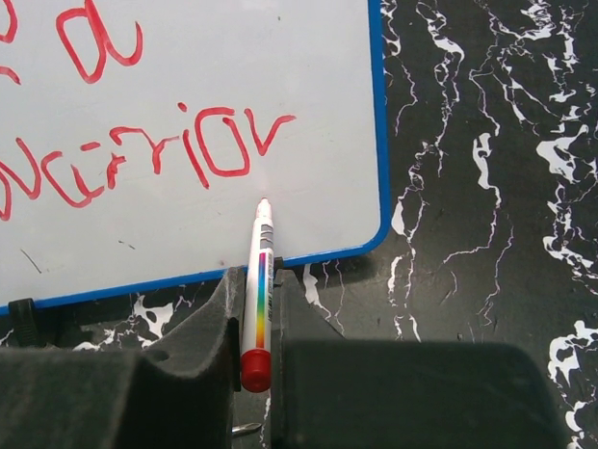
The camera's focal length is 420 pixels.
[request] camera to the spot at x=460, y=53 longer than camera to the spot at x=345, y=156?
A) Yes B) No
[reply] A
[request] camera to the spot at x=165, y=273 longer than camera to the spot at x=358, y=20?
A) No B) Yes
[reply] B
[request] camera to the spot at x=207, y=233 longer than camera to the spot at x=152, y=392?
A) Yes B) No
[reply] A
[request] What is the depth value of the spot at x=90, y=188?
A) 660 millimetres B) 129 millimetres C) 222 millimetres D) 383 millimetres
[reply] C
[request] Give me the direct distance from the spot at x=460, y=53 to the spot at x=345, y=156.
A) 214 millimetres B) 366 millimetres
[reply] A
